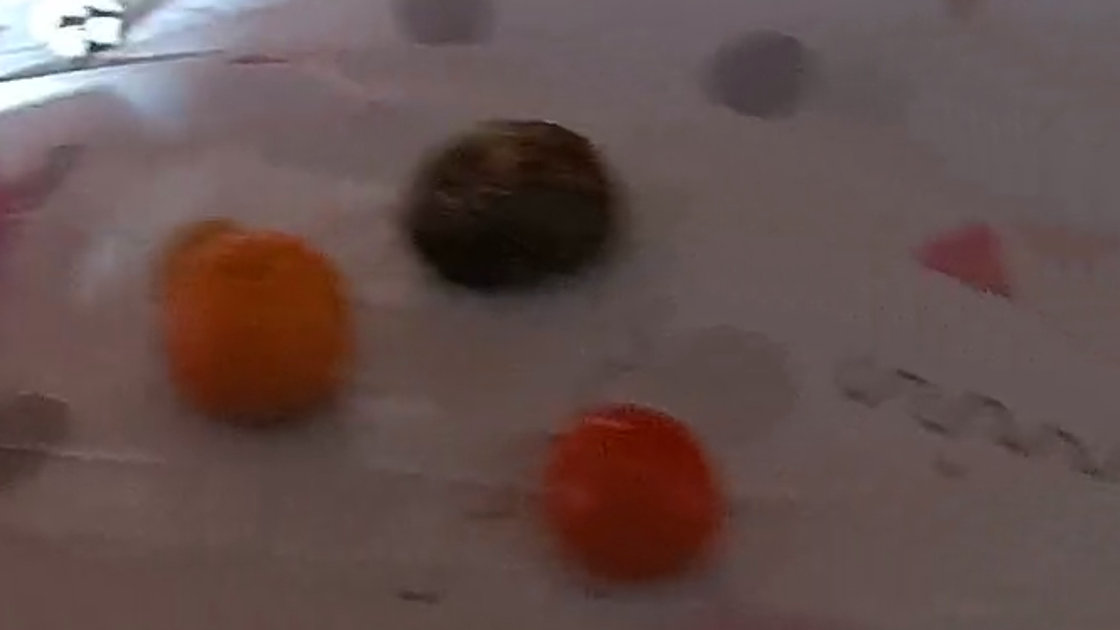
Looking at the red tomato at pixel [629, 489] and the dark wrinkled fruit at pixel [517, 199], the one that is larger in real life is the dark wrinkled fruit.
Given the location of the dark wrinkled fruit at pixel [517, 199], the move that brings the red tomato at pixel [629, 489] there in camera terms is 0.6 inches to the left, 2.3 inches up and 2.2 inches forward.
